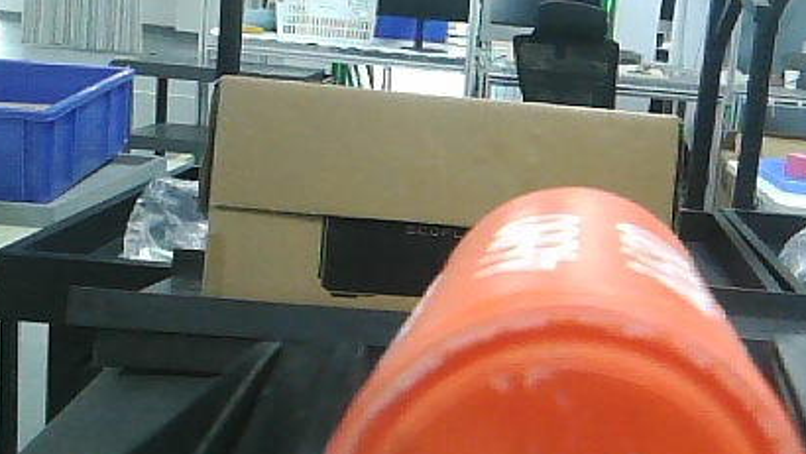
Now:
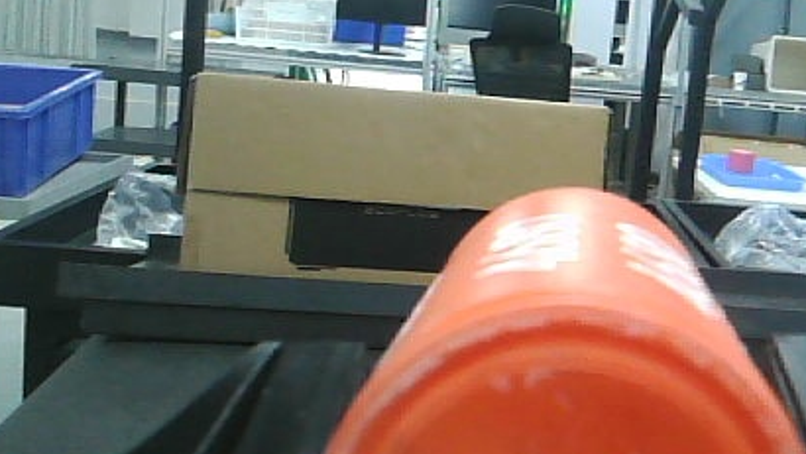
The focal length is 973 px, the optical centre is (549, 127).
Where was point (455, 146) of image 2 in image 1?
[502, 158]
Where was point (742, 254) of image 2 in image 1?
out of view
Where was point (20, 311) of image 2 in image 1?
[44, 328]
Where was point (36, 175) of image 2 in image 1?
[63, 179]
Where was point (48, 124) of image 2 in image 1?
[76, 125]
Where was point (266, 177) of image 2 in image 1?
[299, 191]
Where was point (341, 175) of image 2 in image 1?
[379, 189]
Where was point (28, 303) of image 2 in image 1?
[49, 320]
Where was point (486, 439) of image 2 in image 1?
moved
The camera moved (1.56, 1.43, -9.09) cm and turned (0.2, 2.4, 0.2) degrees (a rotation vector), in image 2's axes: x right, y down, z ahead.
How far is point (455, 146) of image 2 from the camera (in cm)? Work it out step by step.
Same point in image 1: (502, 158)
Lens distortion: small
With the camera's turn undone = (502, 158) rotated by (-0.2, -2.4, -0.2) degrees = (461, 162)
Shift in y = 162 - 146 = 16 px
Pixels from centre = 162 - 127 = 35 px
Depth = (focal length · move down - pixels from centre · move ahead) / shift = (973 · 1.43 - 35 · (-9.09)) / 16 = (1391.39 - (-318.15)) / 16 = 1709.54 / 16 = 106.8 cm
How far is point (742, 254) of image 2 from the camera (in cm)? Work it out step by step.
Same point in image 1: out of view, so can't triangulate
Depth ≈ 175.5 cm
